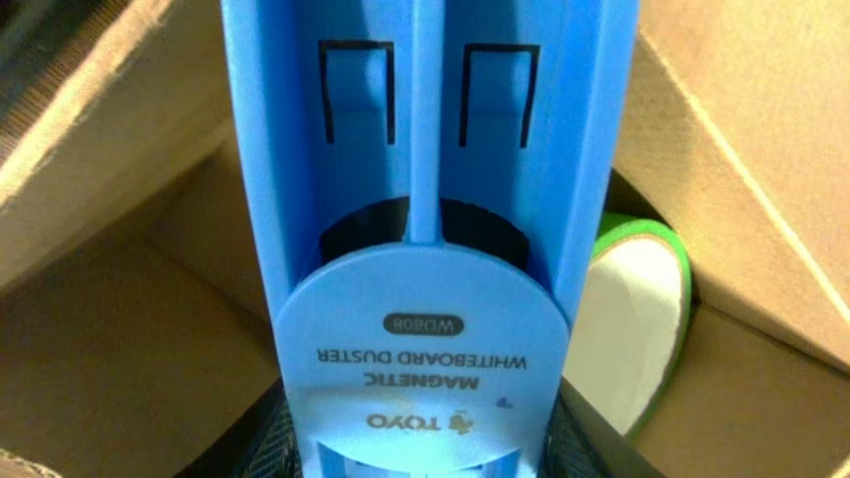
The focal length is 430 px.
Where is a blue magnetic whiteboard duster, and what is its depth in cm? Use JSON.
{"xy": [429, 108], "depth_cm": 5.3}
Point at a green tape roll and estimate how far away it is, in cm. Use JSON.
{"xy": [630, 329], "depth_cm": 15.5}
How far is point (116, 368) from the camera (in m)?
0.122
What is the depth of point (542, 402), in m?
0.069
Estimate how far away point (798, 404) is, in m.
0.126
